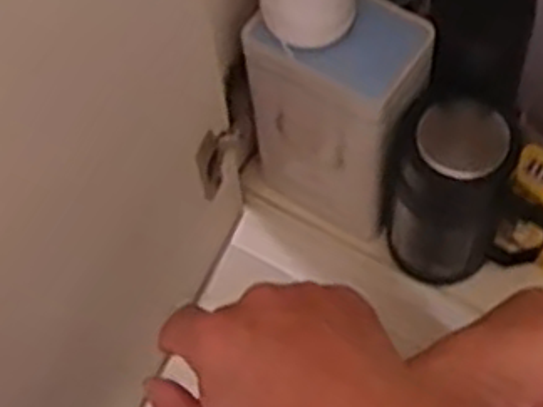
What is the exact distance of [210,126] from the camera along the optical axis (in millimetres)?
624

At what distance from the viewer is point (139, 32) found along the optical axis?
1.684 ft

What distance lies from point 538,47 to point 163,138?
10.18 inches

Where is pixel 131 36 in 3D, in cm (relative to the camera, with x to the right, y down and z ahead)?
(-7.2, -8.7, 51.0)

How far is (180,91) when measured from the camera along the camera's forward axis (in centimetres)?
57.9

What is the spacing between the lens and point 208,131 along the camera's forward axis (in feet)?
2.05

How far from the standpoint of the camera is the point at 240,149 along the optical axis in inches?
26.05

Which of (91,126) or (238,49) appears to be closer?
(91,126)

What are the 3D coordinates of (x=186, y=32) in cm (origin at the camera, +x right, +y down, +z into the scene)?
(-4.8, -9.6, 55.4)

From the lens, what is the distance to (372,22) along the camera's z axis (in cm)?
57.8

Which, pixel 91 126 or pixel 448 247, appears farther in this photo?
pixel 448 247

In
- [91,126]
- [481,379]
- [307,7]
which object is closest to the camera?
[481,379]

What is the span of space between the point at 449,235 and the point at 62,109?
0.30 metres

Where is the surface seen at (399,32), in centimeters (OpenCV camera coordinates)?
(7.7, -10.3, 58.2)

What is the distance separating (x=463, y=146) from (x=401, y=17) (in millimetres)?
88

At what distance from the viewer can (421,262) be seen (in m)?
0.68

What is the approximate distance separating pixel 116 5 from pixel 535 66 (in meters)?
0.30

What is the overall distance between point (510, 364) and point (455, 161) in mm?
204

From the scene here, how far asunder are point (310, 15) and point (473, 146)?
13.3cm

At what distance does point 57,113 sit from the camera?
472mm

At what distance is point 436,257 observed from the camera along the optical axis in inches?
26.59

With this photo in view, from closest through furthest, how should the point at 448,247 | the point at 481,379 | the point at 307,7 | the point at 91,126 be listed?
the point at 481,379 → the point at 91,126 → the point at 307,7 → the point at 448,247
